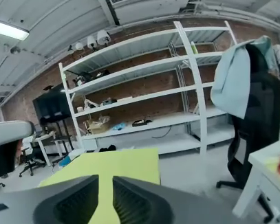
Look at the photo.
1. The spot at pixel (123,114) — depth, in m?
2.134 m
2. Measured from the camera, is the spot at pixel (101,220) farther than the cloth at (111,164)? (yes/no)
No
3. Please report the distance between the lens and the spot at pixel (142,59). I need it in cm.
202.4 cm
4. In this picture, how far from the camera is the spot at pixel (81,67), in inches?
63.6 in
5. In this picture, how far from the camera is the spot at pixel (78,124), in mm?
2126 mm
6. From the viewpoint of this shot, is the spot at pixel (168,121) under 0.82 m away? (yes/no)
No
